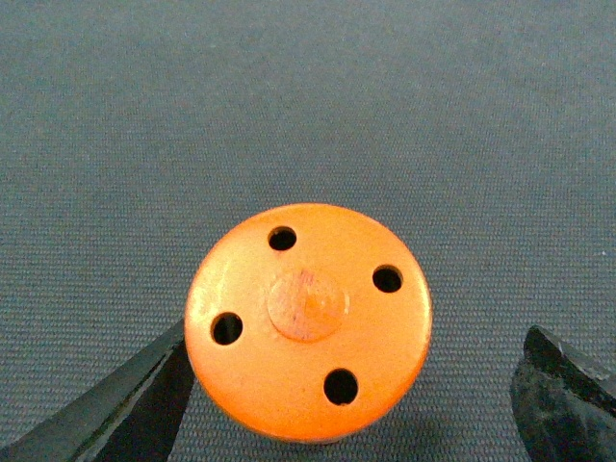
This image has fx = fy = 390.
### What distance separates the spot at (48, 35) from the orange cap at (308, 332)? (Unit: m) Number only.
0.308

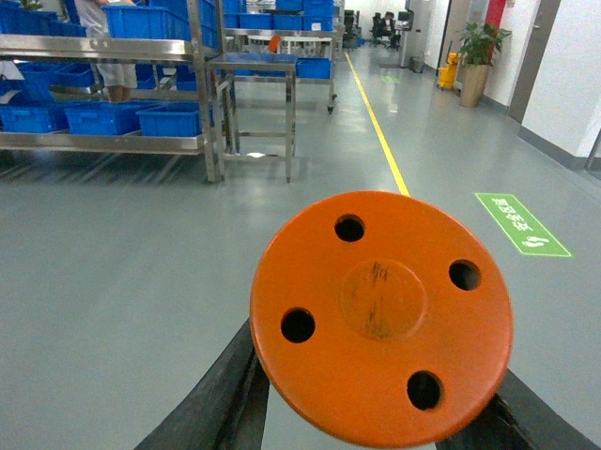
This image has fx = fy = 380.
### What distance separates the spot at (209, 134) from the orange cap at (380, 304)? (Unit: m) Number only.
2.465

